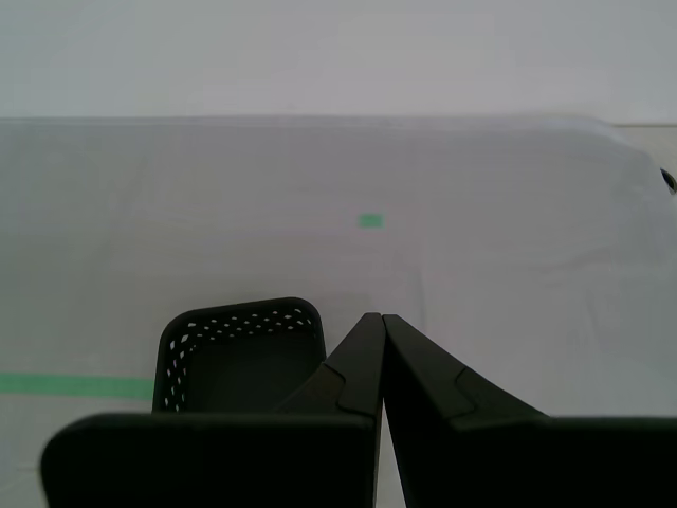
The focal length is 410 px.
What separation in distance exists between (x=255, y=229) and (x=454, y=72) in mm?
315

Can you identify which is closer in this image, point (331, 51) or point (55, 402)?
point (55, 402)

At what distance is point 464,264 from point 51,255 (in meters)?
0.467

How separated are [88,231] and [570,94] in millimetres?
626

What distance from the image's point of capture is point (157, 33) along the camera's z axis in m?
0.463

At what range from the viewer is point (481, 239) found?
0.463 metres

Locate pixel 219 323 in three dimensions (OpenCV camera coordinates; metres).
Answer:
(-0.116, 0.062, 0.377)

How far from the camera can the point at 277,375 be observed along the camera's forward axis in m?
0.381

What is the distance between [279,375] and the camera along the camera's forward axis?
38.1 centimetres

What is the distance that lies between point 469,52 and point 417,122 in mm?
111

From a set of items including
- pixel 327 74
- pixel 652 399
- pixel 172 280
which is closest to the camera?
pixel 652 399

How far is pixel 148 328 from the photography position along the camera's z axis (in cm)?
41.2

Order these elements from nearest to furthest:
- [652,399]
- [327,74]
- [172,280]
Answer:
[652,399] → [172,280] → [327,74]

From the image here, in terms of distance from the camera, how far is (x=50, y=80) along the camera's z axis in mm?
517

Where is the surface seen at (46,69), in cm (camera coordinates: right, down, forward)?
(-37.1, -23.1, 50.2)

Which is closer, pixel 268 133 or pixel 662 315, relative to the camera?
pixel 662 315

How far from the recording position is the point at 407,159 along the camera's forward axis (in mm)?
539

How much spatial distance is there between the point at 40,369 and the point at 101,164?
0.280 metres

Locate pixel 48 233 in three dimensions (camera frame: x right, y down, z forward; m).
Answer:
(-0.355, -0.027, 0.484)

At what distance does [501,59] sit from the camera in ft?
1.627

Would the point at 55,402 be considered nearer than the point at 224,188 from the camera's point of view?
Yes

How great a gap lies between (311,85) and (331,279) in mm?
266

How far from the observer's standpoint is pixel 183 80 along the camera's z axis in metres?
0.517
